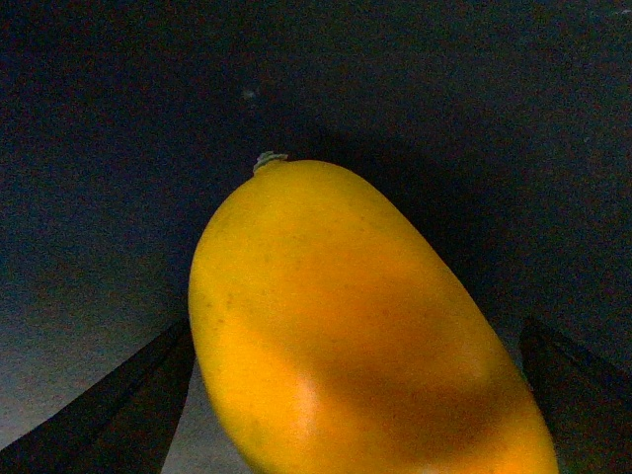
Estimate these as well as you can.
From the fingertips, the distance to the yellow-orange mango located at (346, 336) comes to 0.032 m.
